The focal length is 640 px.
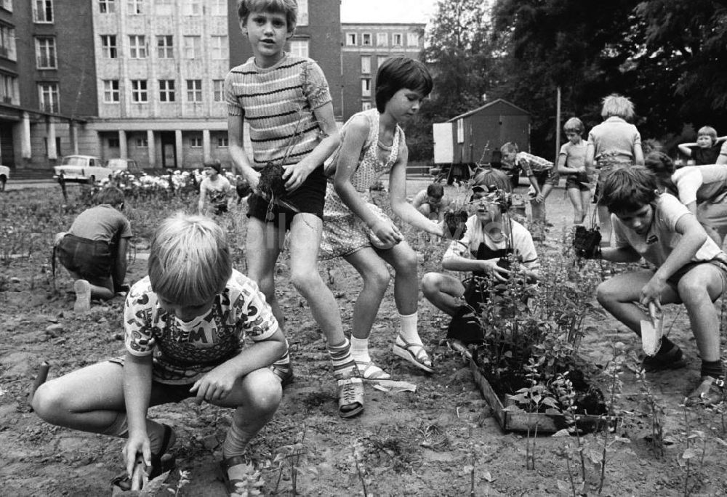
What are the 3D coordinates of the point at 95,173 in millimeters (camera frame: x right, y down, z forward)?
(-11850, -3328, 28281)

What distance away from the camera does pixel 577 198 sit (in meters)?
8.59

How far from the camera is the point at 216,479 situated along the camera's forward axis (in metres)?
2.28

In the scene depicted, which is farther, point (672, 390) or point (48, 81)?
point (48, 81)

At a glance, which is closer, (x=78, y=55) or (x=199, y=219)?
(x=199, y=219)

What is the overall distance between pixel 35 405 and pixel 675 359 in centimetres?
303

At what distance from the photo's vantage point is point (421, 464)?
2.39 metres

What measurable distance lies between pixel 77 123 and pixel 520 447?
138ft

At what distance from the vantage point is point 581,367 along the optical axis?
10.7ft

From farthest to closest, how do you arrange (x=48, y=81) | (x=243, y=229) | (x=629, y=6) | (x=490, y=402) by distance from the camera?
(x=48, y=81)
(x=629, y=6)
(x=243, y=229)
(x=490, y=402)

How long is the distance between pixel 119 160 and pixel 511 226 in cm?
2950

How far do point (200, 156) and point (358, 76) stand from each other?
3004cm

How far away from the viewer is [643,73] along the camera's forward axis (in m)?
20.1

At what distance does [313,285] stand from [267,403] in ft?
2.50

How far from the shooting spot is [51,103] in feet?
132

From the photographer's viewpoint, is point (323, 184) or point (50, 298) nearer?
point (323, 184)

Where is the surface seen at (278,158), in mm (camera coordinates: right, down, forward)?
(-402, -426, 3010)

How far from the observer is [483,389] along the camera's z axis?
9.93ft

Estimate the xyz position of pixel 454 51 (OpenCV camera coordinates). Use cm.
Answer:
(677, -1471, 4781)

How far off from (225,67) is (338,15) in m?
8.02

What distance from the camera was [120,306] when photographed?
16.0 feet

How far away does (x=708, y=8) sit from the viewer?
13.8 metres

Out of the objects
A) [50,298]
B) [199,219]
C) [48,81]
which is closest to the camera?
[199,219]
